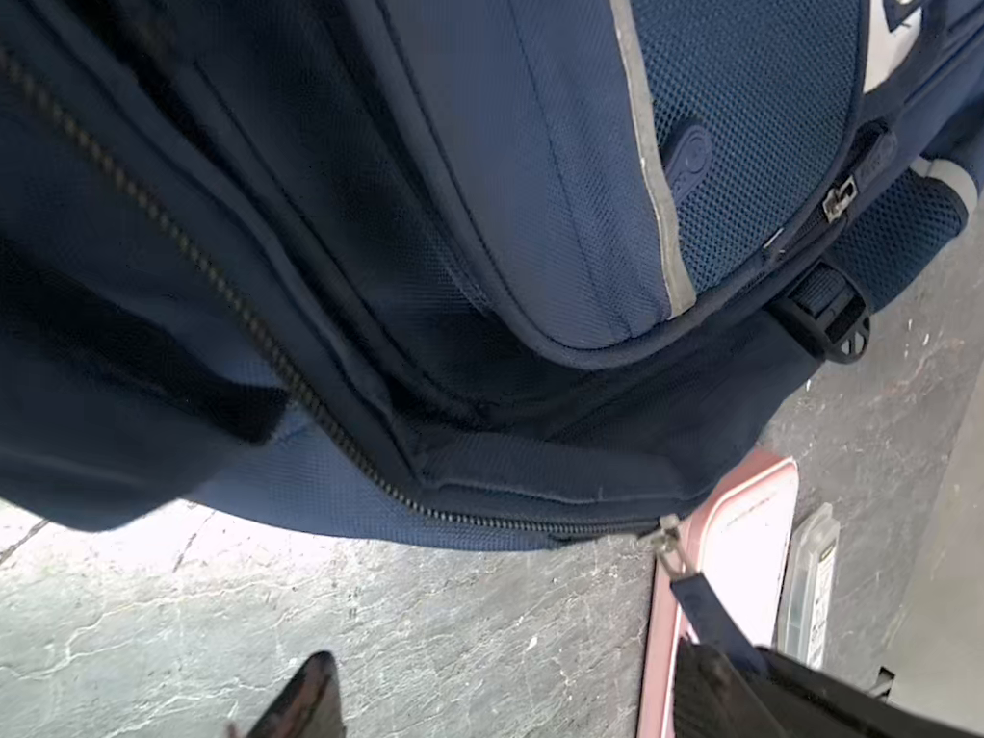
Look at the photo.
[request] If a grasp were aimed at the exact centre of this view, on which side of the pink case at (737, 535) would the gripper close, right or left?
[reply] left
[request] Which side of the image centre is crowded by the pink case at (737, 535), right or left?
[reply] right
